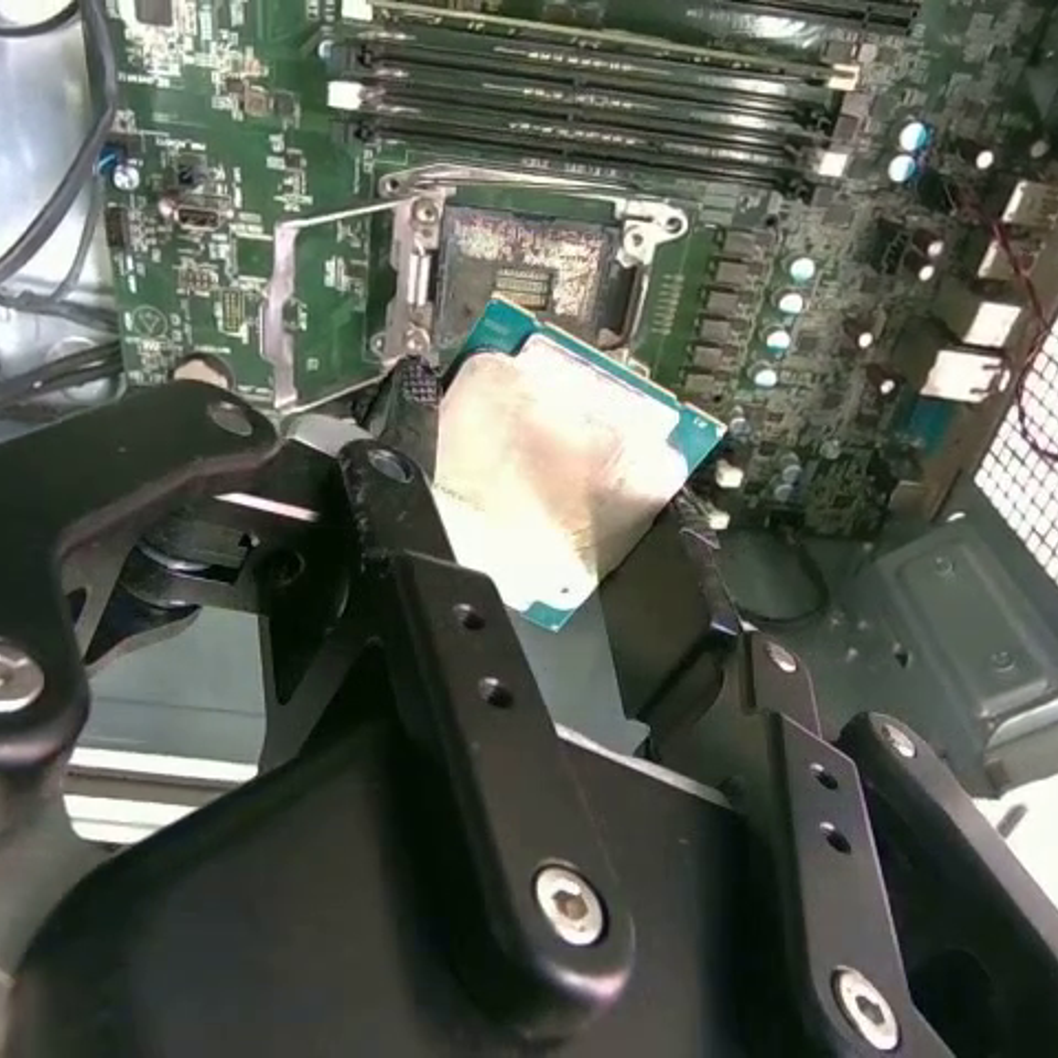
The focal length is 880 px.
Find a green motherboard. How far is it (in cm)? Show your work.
Position in the image: (713, 186)
Endpoints: (117, 267), (997, 267)
Size in pixels = 997 - 117 = 880 px
Actual size ≈ 29.5 cm
Depth = focal length × actual size / size in pixels = 880 × 29.5 / 880 = 29.5 cm
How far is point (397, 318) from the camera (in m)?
0.306
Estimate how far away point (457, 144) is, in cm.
27.6
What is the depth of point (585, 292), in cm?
30.0
